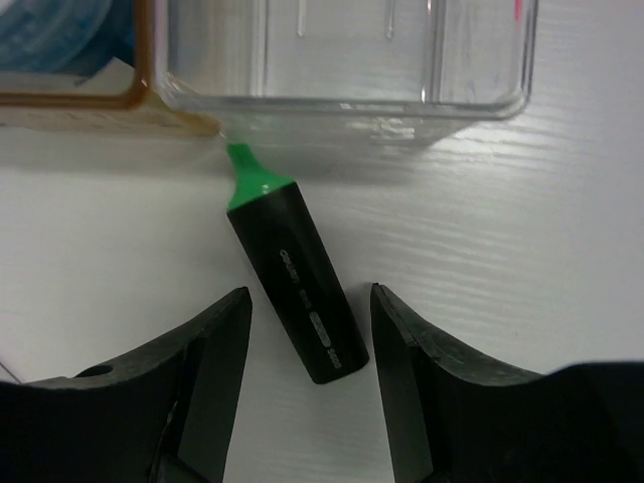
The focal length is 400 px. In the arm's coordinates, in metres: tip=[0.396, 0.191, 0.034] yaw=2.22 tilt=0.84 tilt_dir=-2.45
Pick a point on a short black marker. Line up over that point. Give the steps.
Short black marker: pixel (297, 292)
Spot straight below the gripper: (310, 296)
Offset right in the picture ≈ -0.003 m
Offset up in the picture ≈ 0.002 m
Picture right, in the arm's axes = (cos(yaw), sin(yaw)) = (cos(2.22), sin(2.22)) = (-0.605, 0.797)
Picture up, in the arm's axes = (-sin(yaw), cos(yaw)) = (-0.797, -0.605)
Move = offset right × picture right + offset up × picture up = -0.003 × (-0.605, 0.797) + 0.002 × (-0.797, -0.605) = (0.000, -0.004) m
New position = tip + move = (0.396, 0.191) + (0.000, -0.004) = (0.396, 0.187) m
Length of the move = √(0.000² + (-0.004)²) = 0.004 m
Lined up before the move (within 0.02 m)? 0.004 < 0.02, so yes
